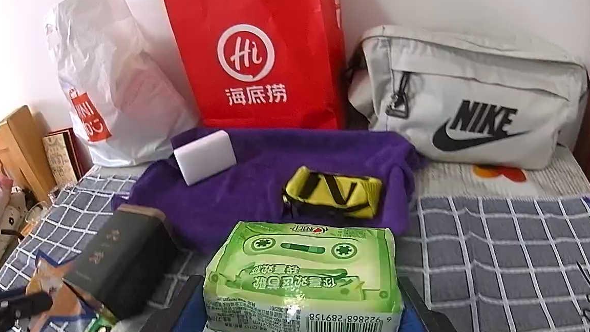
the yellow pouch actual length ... 104 mm
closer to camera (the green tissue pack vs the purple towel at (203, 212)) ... the green tissue pack
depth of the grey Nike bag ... 341 mm
